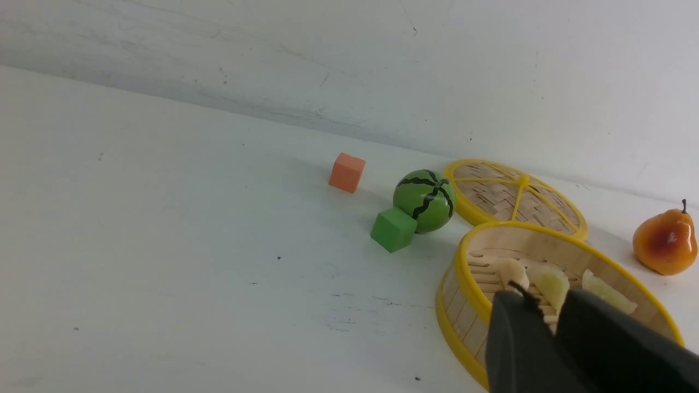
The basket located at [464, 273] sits forty-five centimetres from the camera.
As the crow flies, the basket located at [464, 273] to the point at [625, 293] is twenty centimetres.
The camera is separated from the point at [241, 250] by forty-nine centimetres.
